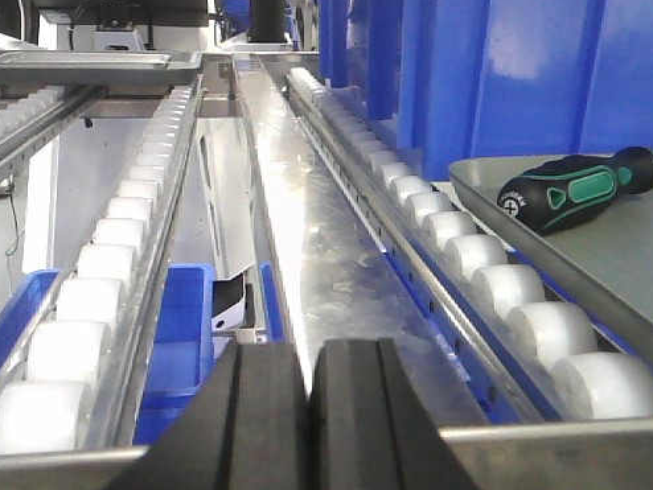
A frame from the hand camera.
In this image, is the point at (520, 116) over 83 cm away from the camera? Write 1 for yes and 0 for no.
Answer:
0
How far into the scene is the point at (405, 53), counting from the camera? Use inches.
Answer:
16.0 in
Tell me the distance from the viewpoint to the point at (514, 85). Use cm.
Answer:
37.8 cm
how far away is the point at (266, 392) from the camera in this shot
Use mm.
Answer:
94 mm
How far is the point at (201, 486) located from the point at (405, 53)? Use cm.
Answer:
36.9 cm
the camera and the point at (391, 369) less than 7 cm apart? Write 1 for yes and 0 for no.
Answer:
0
